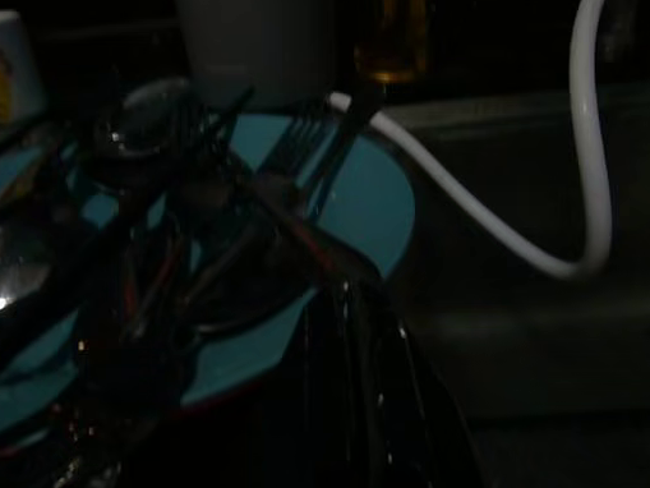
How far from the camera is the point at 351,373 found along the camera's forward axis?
3.09 inches

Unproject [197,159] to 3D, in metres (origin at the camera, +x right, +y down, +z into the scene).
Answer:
(-0.062, -0.041, 0.246)

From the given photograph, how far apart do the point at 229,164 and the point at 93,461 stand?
17.7 centimetres

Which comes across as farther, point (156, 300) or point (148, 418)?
point (156, 300)

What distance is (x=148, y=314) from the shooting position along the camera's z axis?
0.470 ft

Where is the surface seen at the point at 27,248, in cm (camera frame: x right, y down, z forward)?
(-11.3, 0.2, 19.2)

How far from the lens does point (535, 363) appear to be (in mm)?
448

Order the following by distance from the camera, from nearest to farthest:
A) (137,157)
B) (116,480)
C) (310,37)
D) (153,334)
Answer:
(116,480), (153,334), (137,157), (310,37)

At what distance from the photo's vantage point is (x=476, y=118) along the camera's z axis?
39.8cm

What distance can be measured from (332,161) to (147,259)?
0.10 meters

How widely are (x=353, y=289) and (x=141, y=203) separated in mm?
131

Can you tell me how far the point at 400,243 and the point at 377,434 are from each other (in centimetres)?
8.2

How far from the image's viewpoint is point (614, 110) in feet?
1.31

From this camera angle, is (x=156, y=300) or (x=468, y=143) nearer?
(x=156, y=300)

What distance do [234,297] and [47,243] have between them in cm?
9.3

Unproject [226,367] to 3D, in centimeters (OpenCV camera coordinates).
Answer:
(-2.4, 3.0, 12.5)

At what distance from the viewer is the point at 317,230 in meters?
0.16

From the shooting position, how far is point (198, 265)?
0.17 meters

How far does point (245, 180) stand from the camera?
229mm

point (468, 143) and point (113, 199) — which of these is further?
point (468, 143)

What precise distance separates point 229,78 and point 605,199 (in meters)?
0.24

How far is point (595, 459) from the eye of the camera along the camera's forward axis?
376mm

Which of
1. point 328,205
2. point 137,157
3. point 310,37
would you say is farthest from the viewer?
point 310,37
